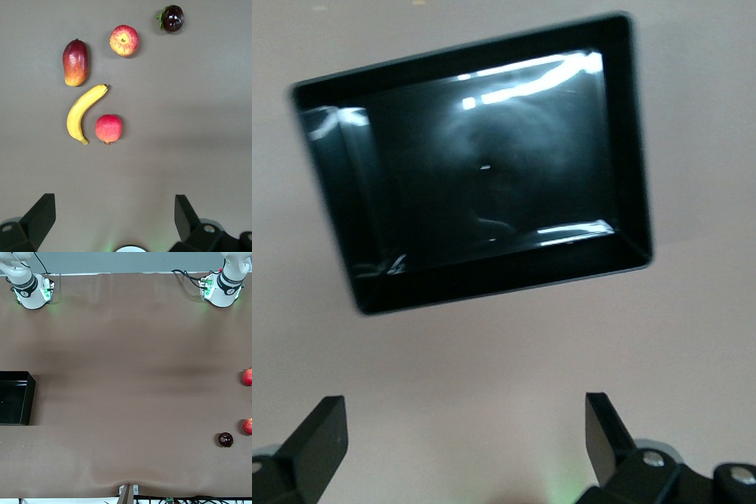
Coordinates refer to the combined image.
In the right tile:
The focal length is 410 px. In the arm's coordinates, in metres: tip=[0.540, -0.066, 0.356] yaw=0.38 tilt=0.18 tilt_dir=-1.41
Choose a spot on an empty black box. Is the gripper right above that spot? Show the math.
Empty black box: pixel (502, 278)
Where the gripper would land: (493, 217)
Offset right in the picture ≈ 0.012 m
Offset up in the picture ≈ -0.060 m
Picture right, in the arm's axes = (cos(yaw), sin(yaw)) = (cos(0.38), sin(0.38)) = (0.929, 0.371)
Picture up, in the arm's axes = (-sin(yaw), cos(yaw)) = (-0.371, 0.929)
Move = offset right · picture right + offset up · picture up = 0.012 · (0.929, 0.371) + (-0.060) · (-0.371, 0.929) = (0.033, -0.051) m
Goal = tip + move = (0.540, -0.066) + (0.033, -0.051) = (0.573, -0.117) m
Length of the move = √(0.033² + (-0.051)²) = 0.061 m
Lined up (within 0.02 m)? 0.061 ≥ 0.02, so no
